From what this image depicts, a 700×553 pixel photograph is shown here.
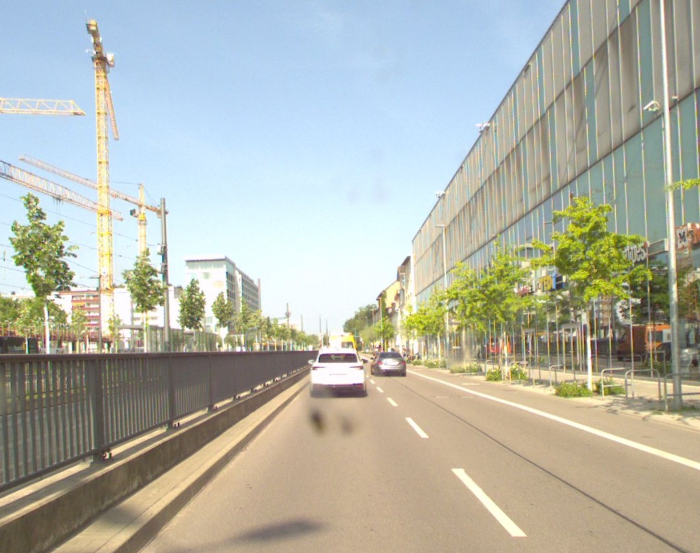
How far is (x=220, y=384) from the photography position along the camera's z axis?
37.7 ft

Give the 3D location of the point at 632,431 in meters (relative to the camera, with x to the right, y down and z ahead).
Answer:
(5.14, 2.80, 11.50)

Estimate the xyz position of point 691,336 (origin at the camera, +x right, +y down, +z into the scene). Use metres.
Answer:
(11.40, 2.03, 21.49)

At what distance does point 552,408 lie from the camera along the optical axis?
15914 mm

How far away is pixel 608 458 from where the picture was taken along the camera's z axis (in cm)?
870

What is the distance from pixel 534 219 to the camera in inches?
1465

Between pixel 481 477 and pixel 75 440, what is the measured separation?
181 inches

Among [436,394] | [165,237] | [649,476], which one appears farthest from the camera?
[165,237]

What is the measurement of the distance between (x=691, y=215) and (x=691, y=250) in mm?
1134

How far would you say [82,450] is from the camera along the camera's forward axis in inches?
208

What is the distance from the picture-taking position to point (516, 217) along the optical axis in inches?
1606

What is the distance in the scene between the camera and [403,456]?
351 inches

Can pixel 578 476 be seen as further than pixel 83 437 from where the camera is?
Yes

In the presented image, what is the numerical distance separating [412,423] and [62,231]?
42.8 ft

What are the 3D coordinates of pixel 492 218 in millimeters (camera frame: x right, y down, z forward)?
(10288, -3997, 47070)

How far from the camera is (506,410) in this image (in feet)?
50.6

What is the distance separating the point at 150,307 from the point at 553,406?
66.0ft

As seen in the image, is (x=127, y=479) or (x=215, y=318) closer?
(x=127, y=479)

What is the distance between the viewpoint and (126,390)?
660 centimetres

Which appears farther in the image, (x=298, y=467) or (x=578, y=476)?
(x=298, y=467)

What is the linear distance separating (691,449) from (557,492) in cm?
407

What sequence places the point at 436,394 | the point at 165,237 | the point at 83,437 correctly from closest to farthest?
the point at 83,437 → the point at 436,394 → the point at 165,237

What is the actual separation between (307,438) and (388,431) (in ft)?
5.35
